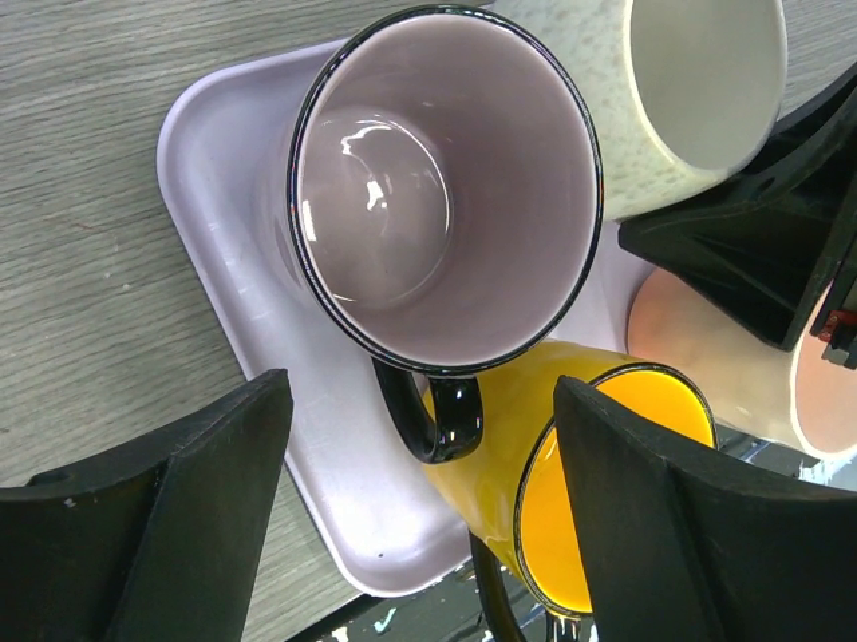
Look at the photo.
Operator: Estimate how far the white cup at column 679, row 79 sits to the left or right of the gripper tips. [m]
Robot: 0.096 m to the right.
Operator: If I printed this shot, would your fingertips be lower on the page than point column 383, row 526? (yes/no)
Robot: No.
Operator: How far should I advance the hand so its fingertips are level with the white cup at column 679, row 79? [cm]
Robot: ~11.4 cm.
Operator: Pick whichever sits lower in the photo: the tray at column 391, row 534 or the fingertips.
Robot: The tray at column 391, row 534.
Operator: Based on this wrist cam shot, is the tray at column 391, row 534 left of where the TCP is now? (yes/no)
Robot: Yes.
